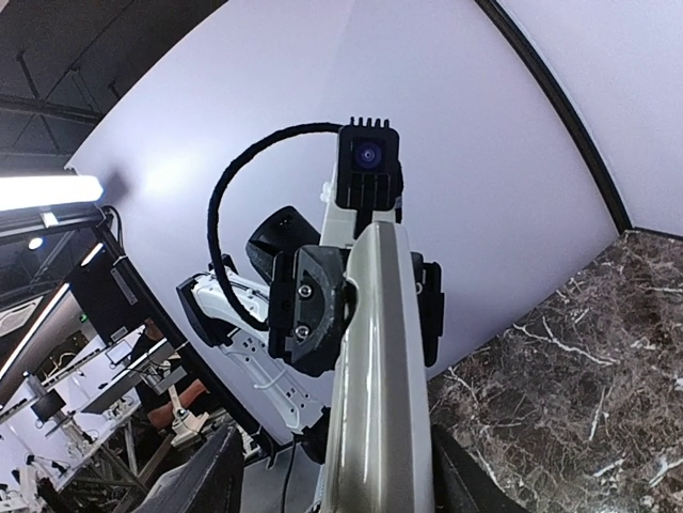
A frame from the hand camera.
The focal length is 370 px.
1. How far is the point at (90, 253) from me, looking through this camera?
32.3 inches
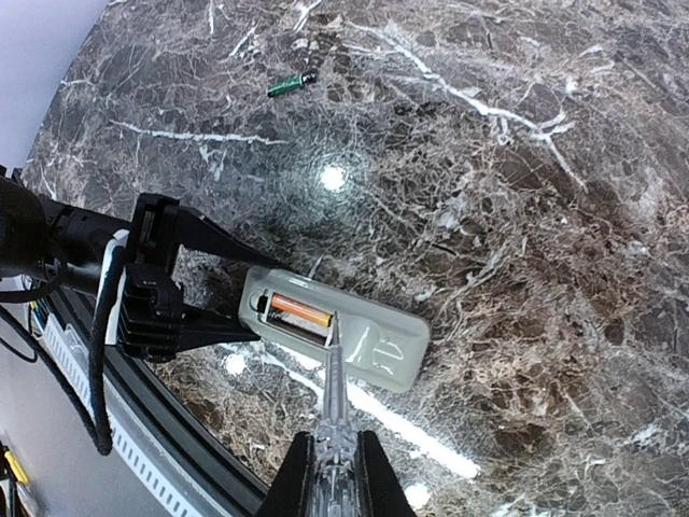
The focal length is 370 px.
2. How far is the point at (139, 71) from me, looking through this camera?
14.8 inches
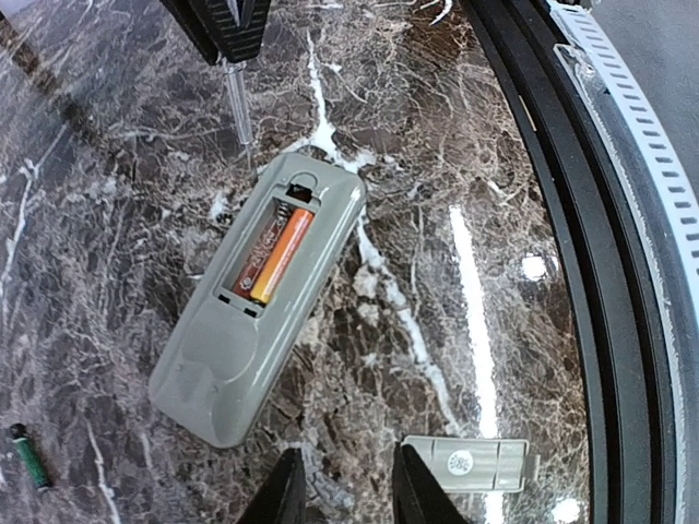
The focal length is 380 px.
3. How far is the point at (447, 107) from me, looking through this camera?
7.8 inches
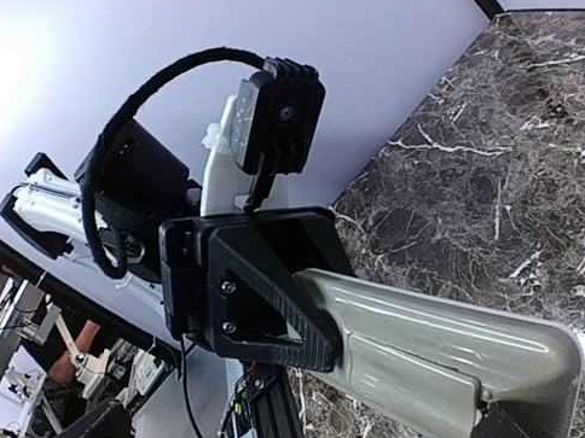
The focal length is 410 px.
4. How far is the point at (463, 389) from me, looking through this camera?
3.9 inches
